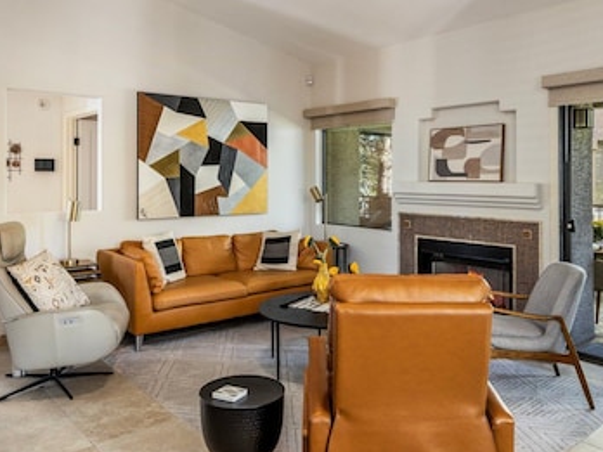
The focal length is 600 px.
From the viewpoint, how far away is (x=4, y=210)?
505 cm

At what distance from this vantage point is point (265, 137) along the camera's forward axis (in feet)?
21.6

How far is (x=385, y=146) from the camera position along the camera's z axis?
20.9 ft

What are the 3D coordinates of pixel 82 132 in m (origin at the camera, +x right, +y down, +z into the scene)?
(-2.07, -0.87, 5.76)

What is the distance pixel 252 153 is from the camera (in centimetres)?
647

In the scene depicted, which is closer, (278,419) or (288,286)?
(278,419)

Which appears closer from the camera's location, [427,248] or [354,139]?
[427,248]

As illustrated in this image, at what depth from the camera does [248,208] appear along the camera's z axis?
6441 millimetres

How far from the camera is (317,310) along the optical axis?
13.4 ft

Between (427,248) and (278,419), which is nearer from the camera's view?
(278,419)

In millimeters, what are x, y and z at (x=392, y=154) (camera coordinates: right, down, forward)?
(903, -693, 6040)

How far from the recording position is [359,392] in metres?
1.99

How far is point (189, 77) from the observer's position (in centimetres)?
611

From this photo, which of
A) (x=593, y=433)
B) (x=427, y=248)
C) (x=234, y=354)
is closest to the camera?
(x=593, y=433)

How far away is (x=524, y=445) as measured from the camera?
3.05 meters

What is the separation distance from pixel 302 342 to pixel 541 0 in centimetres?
325

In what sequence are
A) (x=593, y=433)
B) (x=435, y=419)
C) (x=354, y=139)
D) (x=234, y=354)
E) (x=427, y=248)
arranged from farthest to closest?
(x=354, y=139)
(x=427, y=248)
(x=234, y=354)
(x=593, y=433)
(x=435, y=419)

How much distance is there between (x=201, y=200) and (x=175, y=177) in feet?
1.16

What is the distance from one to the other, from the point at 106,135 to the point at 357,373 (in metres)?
4.29

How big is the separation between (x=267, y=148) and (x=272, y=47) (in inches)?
42.6

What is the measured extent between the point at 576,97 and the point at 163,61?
3.69 metres

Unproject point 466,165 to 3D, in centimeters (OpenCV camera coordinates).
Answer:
(146, -52, 535)

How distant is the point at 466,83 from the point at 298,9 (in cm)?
166
